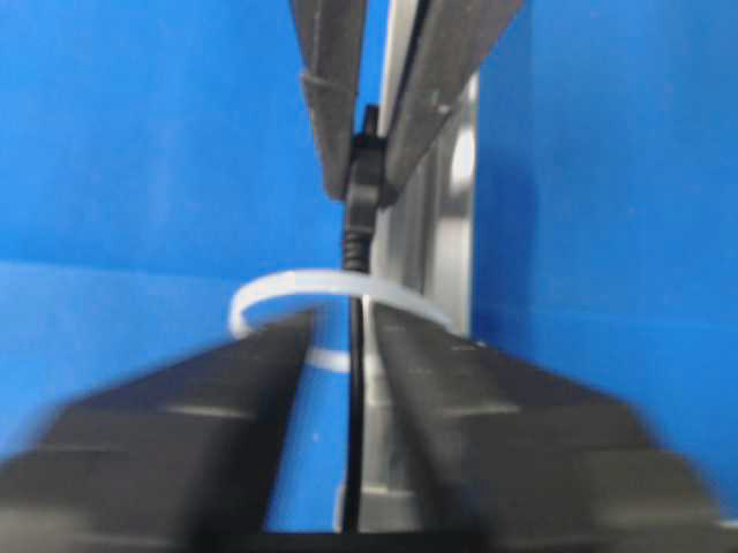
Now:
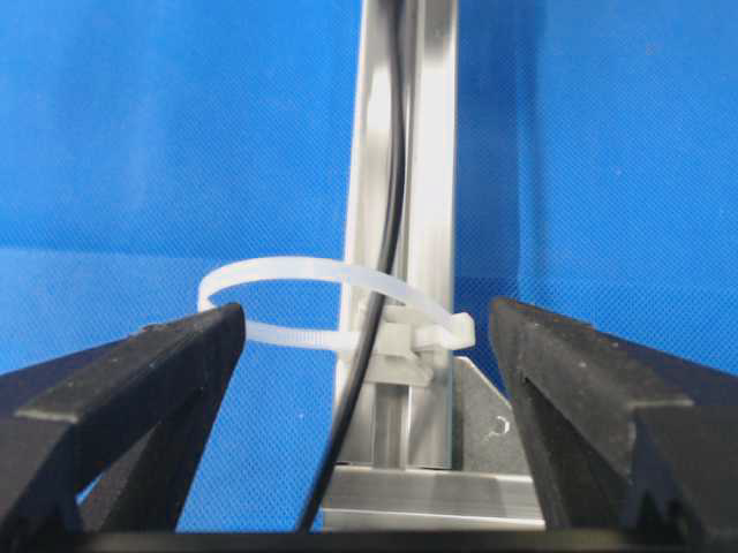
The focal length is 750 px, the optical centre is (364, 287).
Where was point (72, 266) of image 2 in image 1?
[96, 285]
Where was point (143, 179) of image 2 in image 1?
[167, 203]
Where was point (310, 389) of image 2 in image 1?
[324, 411]
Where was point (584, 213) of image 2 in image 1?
[589, 249]
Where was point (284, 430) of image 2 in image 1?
[298, 449]
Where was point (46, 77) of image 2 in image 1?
[76, 102]
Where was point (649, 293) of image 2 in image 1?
[651, 327]
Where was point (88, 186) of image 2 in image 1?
[113, 207]
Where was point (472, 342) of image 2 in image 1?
hidden
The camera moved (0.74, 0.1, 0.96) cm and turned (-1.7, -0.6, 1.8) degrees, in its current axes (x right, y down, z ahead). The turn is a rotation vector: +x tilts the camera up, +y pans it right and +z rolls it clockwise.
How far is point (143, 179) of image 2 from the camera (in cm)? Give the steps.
Same point in image 1: (167, 203)
Lens distortion: small
Without the rotation = (167, 203) rotated by (1.7, 0.6, -1.8) degrees = (172, 187)
Shift in x = 172 - 143 = 29 px
Pixels from centre = 172 - 364 = -192 px
Depth = (focal length * move right - pixels from centre * move ahead) / shift = (750 * 0.74 - (-192) * 0.96) / 29 = (555 - (-184.32)) / 29 = 739.32 / 29 = 25.5 cm
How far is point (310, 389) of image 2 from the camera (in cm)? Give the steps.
Same point in image 1: (324, 411)
Lens distortion: small
Without the rotation = (324, 411) rotated by (1.7, 0.6, -1.8) degrees = (336, 389)
Shift in x = 336 - 310 = 26 px
Pixels from centre = 336 - 364 = -28 px
Depth = (focal length * move right - pixels from centre * move ahead) / shift = (750 * 0.74 - (-28) * 0.96) / 26 = (555 - (-26.88)) / 26 = 581.88 / 26 = 22.4 cm
